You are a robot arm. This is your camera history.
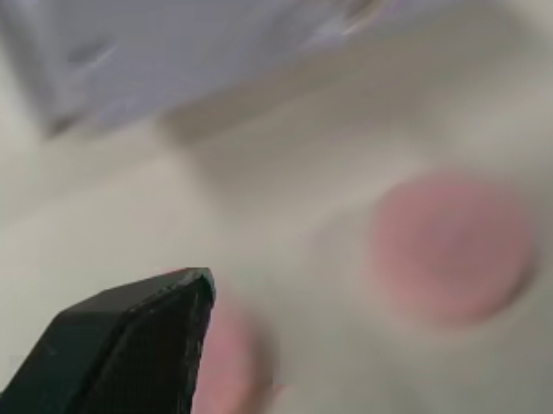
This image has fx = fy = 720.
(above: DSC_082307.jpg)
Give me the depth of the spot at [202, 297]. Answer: Roughly 100 millimeters from the viewpoint.
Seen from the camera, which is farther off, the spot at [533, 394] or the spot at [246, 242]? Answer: The spot at [246, 242] is farther.
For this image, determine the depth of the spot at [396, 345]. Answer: Close to 223 millimeters.
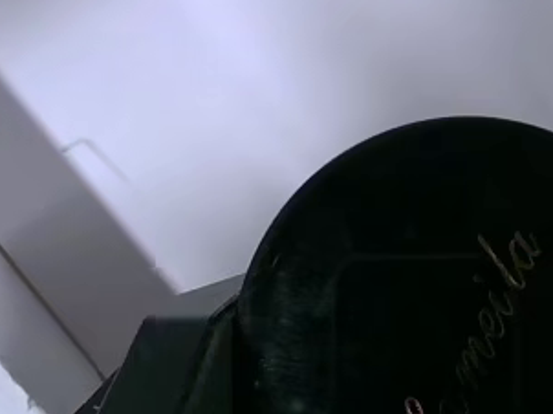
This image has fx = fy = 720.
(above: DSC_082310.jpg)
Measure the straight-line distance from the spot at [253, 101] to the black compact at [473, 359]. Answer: Just about 83 millimeters.
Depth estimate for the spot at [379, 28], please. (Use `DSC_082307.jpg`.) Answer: Maybe 216 millimeters.
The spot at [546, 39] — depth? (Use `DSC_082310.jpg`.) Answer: It's roughly 147 millimeters from the lens.
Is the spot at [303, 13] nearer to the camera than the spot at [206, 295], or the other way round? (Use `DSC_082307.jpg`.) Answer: The spot at [206, 295] is closest.
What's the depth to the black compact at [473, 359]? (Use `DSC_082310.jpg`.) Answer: It's 73 millimeters away.
